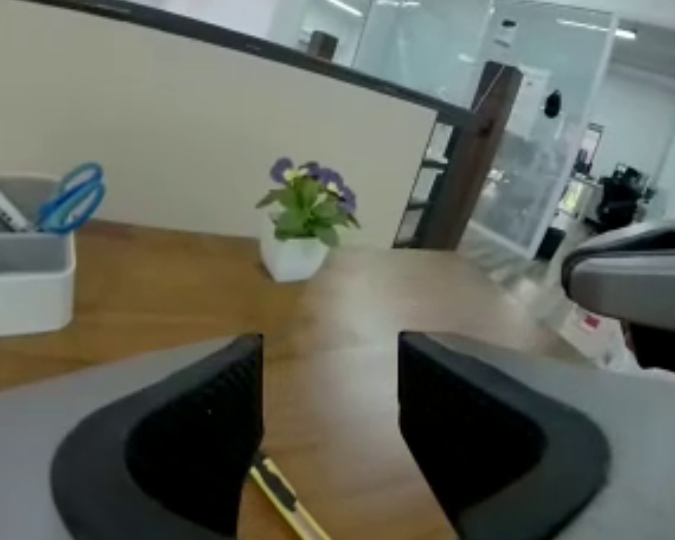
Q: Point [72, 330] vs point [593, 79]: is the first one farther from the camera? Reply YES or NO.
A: NO
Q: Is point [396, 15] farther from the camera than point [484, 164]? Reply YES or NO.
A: YES
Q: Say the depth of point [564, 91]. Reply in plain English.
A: From where the picture was taken, point [564, 91] is about 8.6 ft away.
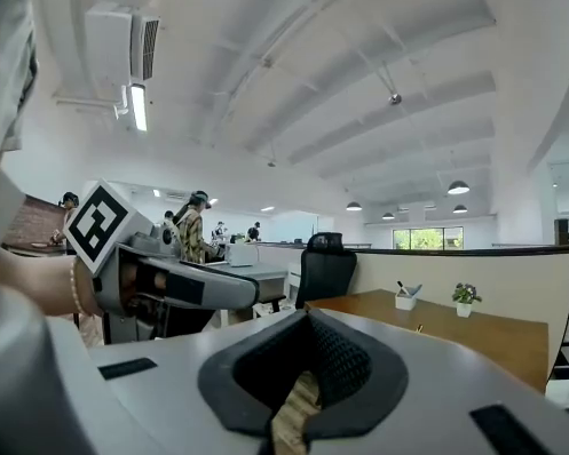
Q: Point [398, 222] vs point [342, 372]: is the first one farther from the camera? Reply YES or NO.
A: YES
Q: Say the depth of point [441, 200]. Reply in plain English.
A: From where the picture was taken, point [441, 200] is about 15.6 ft away.
